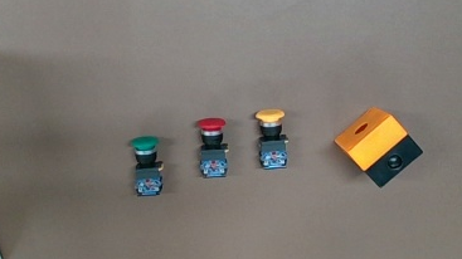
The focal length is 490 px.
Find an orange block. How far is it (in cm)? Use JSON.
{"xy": [375, 131], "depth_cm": 60.0}
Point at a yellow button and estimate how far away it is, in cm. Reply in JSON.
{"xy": [267, 115], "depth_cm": 64.9}
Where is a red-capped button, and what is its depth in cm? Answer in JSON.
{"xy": [208, 123], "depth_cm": 65.3}
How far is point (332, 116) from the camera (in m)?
0.67
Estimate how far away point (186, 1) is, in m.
0.65
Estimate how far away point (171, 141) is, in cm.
68.5
